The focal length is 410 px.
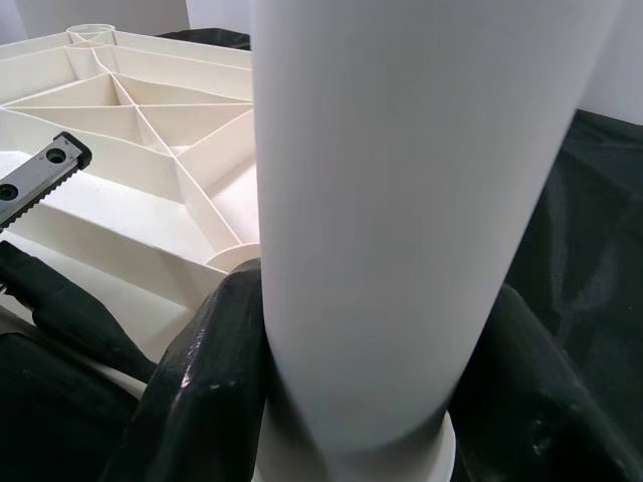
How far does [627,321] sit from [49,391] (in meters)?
0.226

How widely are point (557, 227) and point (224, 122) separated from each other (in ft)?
0.743

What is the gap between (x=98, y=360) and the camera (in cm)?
14.0

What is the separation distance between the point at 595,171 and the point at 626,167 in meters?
0.025

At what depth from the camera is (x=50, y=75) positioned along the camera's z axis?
0.389 meters

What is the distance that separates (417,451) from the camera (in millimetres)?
65

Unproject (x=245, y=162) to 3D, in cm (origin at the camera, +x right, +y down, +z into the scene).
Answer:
(-5.0, -5.0, 27.3)

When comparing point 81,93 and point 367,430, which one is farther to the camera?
point 81,93

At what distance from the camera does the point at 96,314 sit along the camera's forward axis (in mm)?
145

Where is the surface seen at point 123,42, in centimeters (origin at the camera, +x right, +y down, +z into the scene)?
(-20.1, -19.7, 41.3)

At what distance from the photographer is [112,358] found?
5.48 inches

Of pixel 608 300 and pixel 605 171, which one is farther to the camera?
pixel 605 171

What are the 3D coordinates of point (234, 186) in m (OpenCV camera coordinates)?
(-0.052, -0.031, 0.249)

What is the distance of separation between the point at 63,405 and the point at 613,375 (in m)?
0.196

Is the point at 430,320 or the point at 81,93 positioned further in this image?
the point at 81,93

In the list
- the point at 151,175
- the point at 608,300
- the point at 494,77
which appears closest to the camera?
the point at 494,77

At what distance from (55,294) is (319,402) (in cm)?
12.6

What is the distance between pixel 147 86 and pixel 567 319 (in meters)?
0.351

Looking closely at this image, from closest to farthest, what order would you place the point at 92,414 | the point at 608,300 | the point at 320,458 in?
the point at 320,458 → the point at 92,414 → the point at 608,300

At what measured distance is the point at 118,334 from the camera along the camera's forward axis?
0.470ft

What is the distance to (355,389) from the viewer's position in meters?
0.056

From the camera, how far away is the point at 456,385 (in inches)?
2.54

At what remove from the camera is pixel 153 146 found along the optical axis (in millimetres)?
276
